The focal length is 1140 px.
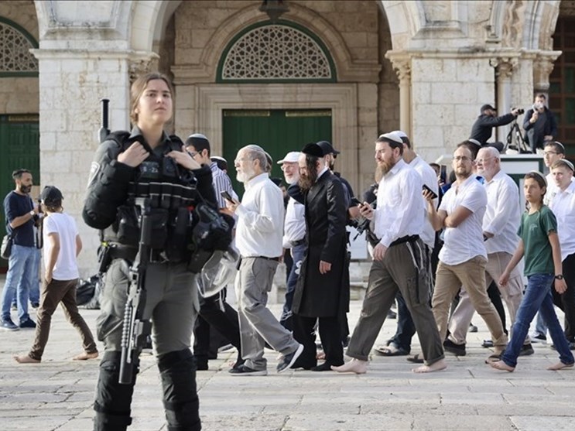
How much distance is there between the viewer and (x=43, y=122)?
18.2m

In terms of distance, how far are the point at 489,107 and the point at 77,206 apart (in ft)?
22.6

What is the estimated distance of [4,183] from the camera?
2304 centimetres

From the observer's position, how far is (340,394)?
784 centimetres

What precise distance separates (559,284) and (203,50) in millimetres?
14366

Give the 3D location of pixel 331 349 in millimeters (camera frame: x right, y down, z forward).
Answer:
(353, 1073, 9162)

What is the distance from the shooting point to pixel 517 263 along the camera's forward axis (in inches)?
375

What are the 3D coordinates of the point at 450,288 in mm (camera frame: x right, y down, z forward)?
(1362, 607, 9530)

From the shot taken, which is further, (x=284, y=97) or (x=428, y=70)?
(x=284, y=97)

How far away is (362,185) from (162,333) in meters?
17.2

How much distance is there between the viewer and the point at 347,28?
2251 centimetres

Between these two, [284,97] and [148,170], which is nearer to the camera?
[148,170]

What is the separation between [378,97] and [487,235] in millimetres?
12658

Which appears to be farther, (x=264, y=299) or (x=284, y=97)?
(x=284, y=97)

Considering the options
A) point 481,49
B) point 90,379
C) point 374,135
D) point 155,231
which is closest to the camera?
point 155,231

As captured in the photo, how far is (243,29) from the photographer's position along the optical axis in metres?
22.5

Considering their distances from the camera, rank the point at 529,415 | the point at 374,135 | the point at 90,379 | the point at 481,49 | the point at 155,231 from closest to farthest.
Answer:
the point at 155,231 < the point at 529,415 < the point at 90,379 < the point at 481,49 < the point at 374,135

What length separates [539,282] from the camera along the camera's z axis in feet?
29.2

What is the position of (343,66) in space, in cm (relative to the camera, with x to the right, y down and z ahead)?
(111, -293, 2245)

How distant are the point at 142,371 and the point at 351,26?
1440 cm

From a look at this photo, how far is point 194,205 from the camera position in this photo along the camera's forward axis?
17.4ft

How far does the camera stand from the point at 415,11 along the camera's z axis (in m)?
18.0

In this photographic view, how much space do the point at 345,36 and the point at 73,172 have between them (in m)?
6.83
